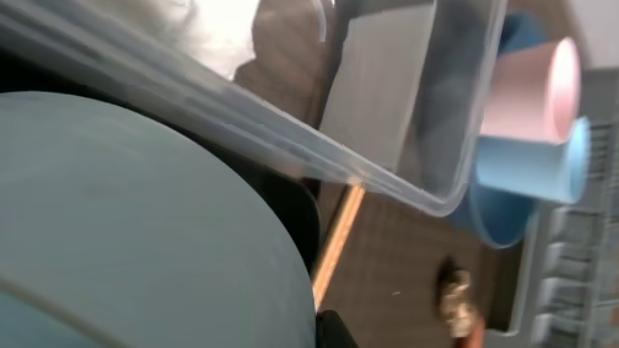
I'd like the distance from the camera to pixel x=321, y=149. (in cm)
11.1 cm
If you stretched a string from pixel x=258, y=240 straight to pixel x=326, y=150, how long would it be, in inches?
1.6 in
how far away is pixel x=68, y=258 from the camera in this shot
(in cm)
5.5 cm
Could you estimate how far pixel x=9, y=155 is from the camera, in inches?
2.5 in
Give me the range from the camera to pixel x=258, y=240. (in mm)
80 mm
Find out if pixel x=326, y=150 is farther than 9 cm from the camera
yep
